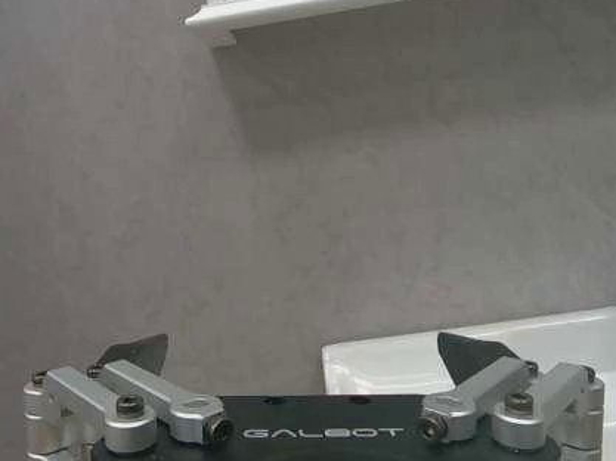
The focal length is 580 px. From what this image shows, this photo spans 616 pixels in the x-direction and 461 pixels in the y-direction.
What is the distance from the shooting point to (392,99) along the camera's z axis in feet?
2.131

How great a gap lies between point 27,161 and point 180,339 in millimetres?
279

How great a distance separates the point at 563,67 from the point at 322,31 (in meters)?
0.265

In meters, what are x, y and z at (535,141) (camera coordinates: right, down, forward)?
(0.252, -0.100, 0.657)

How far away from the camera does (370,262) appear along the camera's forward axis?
0.685 meters

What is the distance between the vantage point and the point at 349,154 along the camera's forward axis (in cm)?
66.2

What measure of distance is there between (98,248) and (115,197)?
67 mm

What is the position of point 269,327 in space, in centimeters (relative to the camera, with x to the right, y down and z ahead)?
(-4.7, 11.6, 70.1)

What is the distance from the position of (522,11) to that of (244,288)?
1.433ft

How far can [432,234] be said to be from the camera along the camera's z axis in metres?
0.678

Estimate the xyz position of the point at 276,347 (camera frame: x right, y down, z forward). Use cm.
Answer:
(-3.8, 14.1, 70.6)

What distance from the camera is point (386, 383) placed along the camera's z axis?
0.657 metres

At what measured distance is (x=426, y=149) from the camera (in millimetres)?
660

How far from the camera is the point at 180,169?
666mm

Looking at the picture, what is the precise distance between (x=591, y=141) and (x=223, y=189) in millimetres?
414

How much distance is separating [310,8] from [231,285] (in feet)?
1.108

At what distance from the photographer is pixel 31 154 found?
0.661m

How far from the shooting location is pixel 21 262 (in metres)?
0.686
